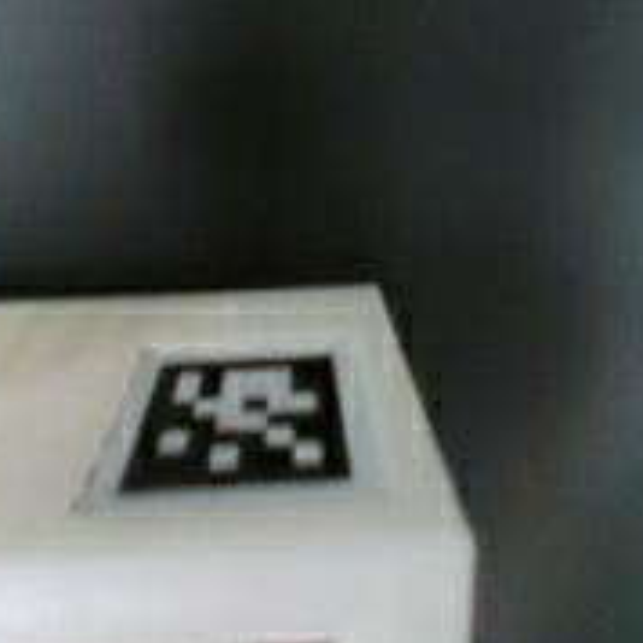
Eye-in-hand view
The distance from the camera to the point at (464, 251) is 9.8 cm.
The point at (63, 269) lies at roughly 9.4 cm from the camera.
The z-distance from the camera to the point at (388, 34) is 9.3 cm.
The vector from the point at (135, 207) to the point at (63, 269) has a length of 1.4 cm.
By my estimate, the point at (489, 261) is 9.9 cm from the camera.
The camera sees the point at (135, 207) at a depth of 9.4 cm.
distance from the point at (605, 428) to the point at (464, 251) is roughly 3.2 cm
